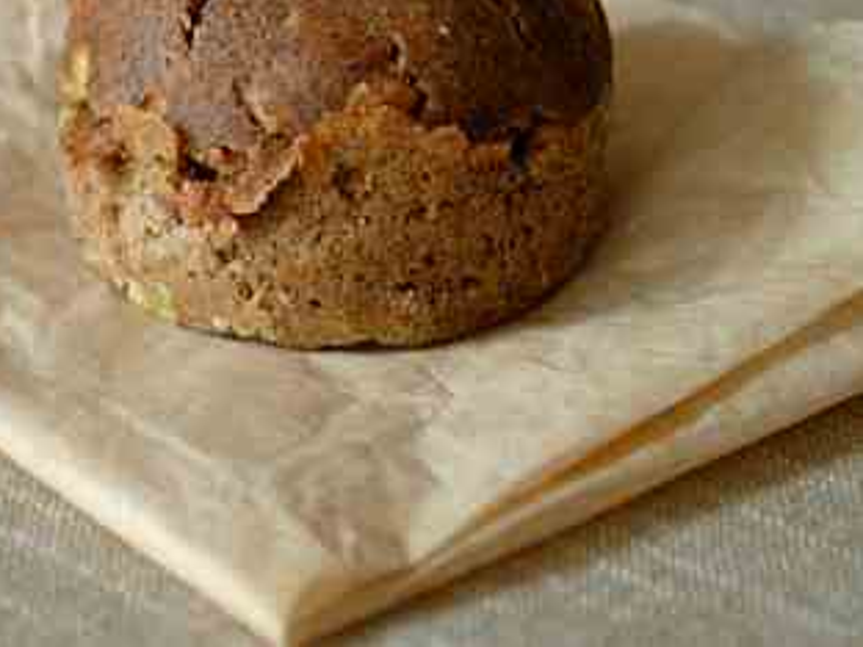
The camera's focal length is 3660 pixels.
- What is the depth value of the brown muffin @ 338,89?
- It's 18.3 inches away.
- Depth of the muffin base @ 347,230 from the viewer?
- It's 18.4 inches away.
